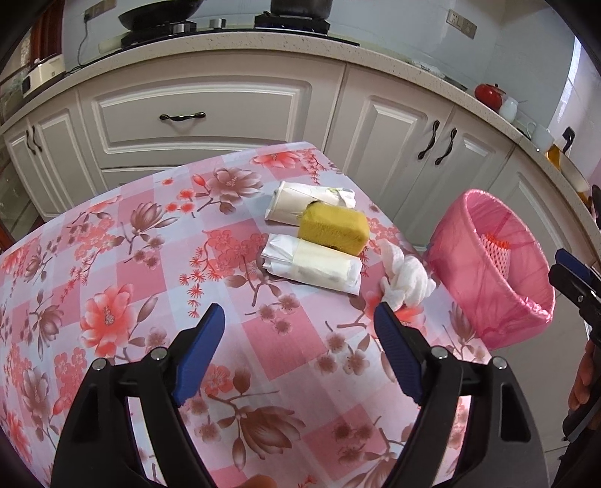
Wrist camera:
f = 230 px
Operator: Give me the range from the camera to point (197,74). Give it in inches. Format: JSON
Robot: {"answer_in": 14.5}
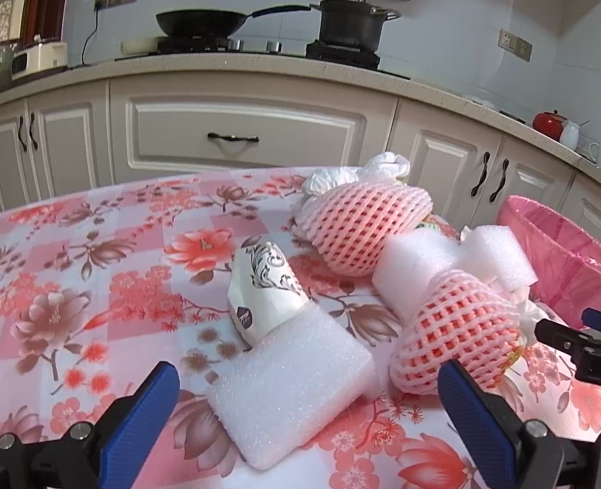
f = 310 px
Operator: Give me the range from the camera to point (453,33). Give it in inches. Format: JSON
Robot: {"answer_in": 37.6}
